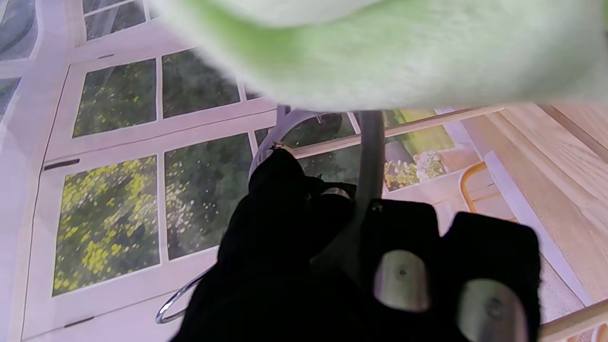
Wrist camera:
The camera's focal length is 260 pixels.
**Let me check the distance from point (x=116, y=240) to point (x=95, y=114). (Unit: centimetres) Return JSON.**
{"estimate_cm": 31.3}

**What depth would a depth sensor at the camera report for point (x=95, y=114) (centimetres)? Return JSON.**
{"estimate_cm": 57.9}

**Distance of point (x=166, y=109) from the lens (centimetres)? Return JSON.**
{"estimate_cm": 58.8}

**Does point (x=63, y=204) sit beyond the 90 centimetres mark from the camera? Return JSON.**
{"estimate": false}

**How much farther from the camera is point (x=513, y=153) than point (x=594, y=220) (centimetres)? Return JSON.**
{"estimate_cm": 11.2}

**Guess how far point (x=32, y=290) is from the lens. (Unit: centimetres) Return JSON.**
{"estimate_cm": 41.5}

**Where along the depth axis is point (x=116, y=240), counting from the camera (centimetres)? Return JSON.**
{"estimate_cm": 45.6}

